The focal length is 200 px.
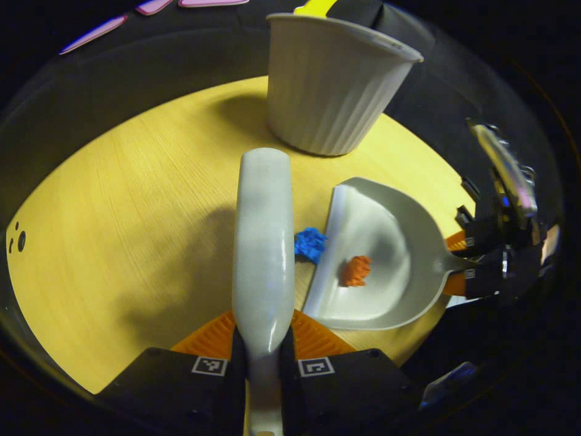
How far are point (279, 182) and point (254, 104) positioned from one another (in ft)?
1.17

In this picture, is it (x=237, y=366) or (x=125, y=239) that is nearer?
(x=237, y=366)

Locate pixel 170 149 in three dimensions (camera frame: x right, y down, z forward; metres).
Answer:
(-0.201, -0.138, 0.273)

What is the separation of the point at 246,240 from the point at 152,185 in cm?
22.2

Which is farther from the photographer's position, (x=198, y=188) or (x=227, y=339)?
(x=198, y=188)

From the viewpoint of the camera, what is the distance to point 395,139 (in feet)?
1.30

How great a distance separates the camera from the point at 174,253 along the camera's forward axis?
20.2 cm

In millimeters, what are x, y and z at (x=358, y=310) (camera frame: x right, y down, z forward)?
(91, 131, 213)

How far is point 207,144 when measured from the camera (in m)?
0.29

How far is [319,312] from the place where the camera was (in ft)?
0.67

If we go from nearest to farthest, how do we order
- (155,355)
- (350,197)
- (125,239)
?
(155,355) < (125,239) < (350,197)

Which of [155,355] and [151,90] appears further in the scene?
[151,90]

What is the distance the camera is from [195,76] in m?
0.31

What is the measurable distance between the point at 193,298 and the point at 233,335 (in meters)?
0.12

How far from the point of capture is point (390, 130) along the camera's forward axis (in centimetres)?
41.8

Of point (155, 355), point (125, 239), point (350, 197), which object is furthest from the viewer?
point (350, 197)

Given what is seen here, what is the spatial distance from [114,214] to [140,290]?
13.5cm

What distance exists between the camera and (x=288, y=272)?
11.4cm

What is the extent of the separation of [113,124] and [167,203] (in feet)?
1.03

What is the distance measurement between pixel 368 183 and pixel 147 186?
1.080ft

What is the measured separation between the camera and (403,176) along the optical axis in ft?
1.11

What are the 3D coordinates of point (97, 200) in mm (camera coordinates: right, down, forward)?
(-303, -34, 198)

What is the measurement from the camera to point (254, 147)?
30.3cm
